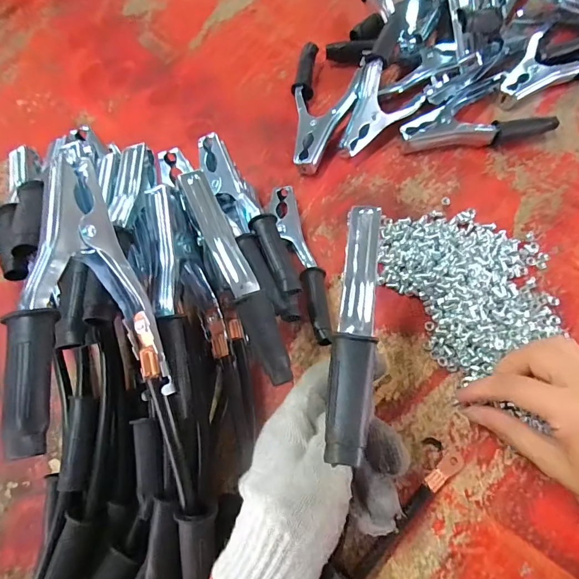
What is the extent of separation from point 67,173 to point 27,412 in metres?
0.118

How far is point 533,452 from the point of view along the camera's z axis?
25.5cm

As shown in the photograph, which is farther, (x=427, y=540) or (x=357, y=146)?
(x=357, y=146)

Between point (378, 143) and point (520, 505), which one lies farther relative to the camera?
point (378, 143)

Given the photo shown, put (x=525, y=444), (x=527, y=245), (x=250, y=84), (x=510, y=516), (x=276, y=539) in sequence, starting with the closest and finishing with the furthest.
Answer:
1. (x=276, y=539)
2. (x=525, y=444)
3. (x=510, y=516)
4. (x=527, y=245)
5. (x=250, y=84)

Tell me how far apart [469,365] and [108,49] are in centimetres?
51.2

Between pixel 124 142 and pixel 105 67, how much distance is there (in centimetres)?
11.9

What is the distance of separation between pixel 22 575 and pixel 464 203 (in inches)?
18.07

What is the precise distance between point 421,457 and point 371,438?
3.23 inches

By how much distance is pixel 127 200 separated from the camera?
0.912 feet

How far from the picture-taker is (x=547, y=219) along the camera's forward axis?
0.368 m

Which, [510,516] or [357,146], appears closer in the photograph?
[510,516]

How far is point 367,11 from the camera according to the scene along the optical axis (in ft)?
1.487

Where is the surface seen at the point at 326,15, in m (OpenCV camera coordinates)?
(0.043, -0.317, 0.468)

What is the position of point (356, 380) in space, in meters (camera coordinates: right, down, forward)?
(0.032, 0.043, 0.194)

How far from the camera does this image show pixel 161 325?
230 millimetres

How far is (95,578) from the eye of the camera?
0.253 meters

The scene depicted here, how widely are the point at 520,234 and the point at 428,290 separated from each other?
10.8cm

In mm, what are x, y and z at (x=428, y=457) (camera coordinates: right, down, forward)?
(103, 125, 301)

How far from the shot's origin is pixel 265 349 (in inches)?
10.04

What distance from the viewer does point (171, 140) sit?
1.359 feet

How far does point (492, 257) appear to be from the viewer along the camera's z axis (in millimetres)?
345

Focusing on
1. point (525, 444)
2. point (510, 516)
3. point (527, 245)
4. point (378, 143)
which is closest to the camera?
point (525, 444)
